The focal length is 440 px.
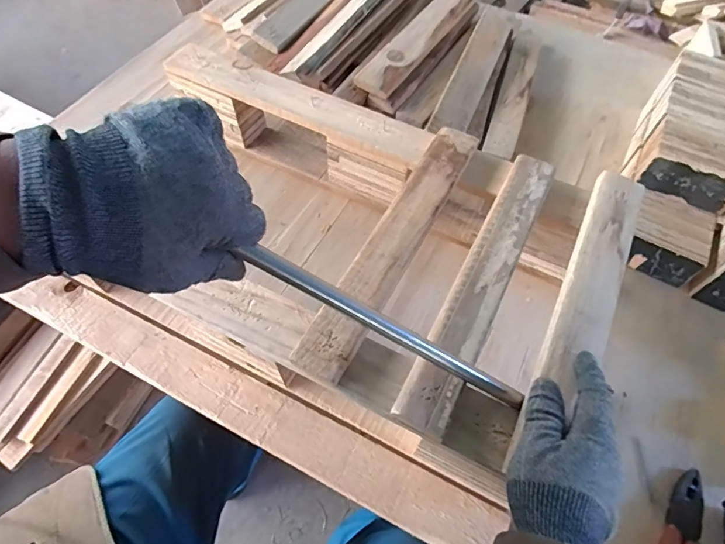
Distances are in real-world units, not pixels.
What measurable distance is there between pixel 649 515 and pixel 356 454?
311mm

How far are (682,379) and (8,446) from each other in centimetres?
121.9

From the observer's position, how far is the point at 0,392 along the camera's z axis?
1.008m

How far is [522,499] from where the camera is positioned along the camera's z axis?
312 mm

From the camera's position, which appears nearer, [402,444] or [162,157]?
[162,157]

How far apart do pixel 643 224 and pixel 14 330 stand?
133.0 centimetres

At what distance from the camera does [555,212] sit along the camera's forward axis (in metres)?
0.523

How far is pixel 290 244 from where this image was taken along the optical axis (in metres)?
0.623

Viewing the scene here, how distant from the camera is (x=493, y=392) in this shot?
390 mm

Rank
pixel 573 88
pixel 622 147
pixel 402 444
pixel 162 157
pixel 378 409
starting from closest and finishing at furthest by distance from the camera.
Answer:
pixel 162 157, pixel 378 409, pixel 402 444, pixel 622 147, pixel 573 88

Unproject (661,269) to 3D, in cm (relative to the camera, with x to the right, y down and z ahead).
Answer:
(40.8, -0.4, 58.9)

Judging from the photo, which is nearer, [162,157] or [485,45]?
[162,157]

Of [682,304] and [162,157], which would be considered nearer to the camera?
[162,157]

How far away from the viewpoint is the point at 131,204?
0.784 ft

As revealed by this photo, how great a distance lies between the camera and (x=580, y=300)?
0.417 m

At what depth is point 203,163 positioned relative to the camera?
25.7 centimetres

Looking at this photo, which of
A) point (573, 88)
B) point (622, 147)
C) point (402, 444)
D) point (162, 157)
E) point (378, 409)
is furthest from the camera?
point (573, 88)

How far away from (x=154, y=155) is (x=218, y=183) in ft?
0.117

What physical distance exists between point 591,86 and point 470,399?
725 mm

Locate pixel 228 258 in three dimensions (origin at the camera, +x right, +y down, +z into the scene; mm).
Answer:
(-92, -9, 305)

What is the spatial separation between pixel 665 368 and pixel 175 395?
1.909 ft

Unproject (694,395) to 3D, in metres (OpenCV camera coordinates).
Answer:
(0.394, 0.146, 0.512)

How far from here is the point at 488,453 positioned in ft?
1.235
